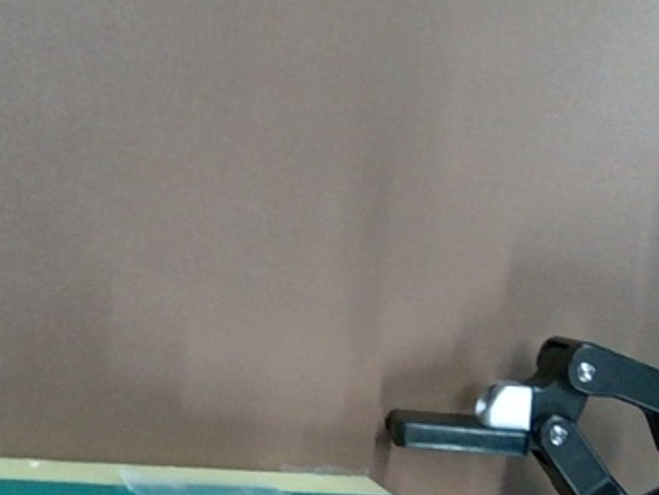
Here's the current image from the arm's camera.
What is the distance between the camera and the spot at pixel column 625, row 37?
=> Roughly 0.269 meters.
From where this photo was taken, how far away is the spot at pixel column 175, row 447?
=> 0.199 meters, roughly.
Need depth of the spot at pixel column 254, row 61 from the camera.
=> Estimated at 0.203 meters.
